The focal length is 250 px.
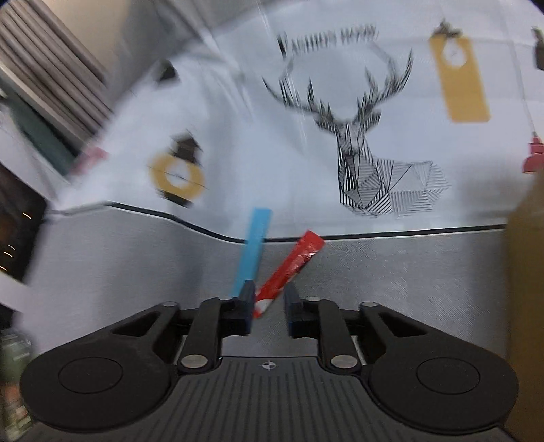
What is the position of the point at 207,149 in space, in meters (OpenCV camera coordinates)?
(-0.070, -0.090, 0.272)

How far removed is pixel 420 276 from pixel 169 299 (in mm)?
233

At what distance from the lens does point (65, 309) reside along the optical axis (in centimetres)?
15.5

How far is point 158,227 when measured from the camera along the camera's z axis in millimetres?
215

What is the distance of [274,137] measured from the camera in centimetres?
31.6

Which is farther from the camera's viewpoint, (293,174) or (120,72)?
(120,72)

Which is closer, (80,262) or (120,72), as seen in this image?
(80,262)

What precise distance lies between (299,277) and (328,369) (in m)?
0.200

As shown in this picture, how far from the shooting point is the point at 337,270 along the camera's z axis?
23.8 cm

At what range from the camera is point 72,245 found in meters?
0.181

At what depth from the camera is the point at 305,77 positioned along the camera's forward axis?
0.270 m

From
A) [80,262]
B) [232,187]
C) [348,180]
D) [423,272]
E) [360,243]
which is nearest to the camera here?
[80,262]

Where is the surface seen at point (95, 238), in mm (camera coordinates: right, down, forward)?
(-153, 9, 183)

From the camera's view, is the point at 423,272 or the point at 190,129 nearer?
the point at 423,272

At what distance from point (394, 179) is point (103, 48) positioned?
80.5cm

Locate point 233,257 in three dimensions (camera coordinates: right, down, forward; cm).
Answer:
(-4.1, 3.3, 28.7)

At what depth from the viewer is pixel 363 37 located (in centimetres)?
22.1

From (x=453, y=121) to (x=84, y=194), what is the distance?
409 mm

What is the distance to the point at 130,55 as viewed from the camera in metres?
0.327

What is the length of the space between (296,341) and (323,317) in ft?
0.530

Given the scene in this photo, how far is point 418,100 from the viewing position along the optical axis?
0.229m

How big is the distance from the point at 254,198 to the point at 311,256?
0.102 m

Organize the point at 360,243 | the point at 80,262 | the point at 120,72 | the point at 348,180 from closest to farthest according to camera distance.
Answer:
the point at 80,262
the point at 360,243
the point at 348,180
the point at 120,72
